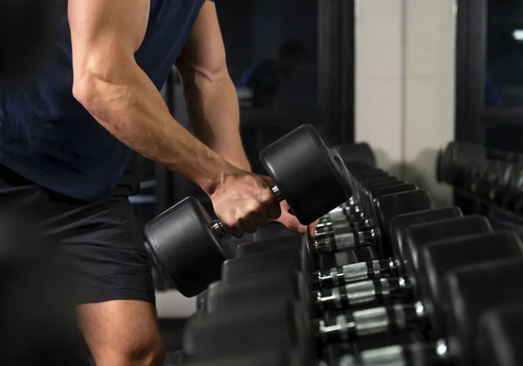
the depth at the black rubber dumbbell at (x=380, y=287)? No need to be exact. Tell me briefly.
Around 1.1 m.
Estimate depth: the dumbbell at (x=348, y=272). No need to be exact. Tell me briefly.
The depth is 1.2 m.
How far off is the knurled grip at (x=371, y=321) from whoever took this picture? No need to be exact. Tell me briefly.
The depth is 1.0 m.
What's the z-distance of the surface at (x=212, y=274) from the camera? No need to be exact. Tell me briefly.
The depth is 1.3 m.
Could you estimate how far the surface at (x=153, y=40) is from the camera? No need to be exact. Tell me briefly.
Around 1.6 m.
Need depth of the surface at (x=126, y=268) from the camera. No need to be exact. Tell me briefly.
Somewhere near 1.7 m.
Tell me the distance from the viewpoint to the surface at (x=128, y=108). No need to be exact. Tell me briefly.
It's about 1.3 m away.
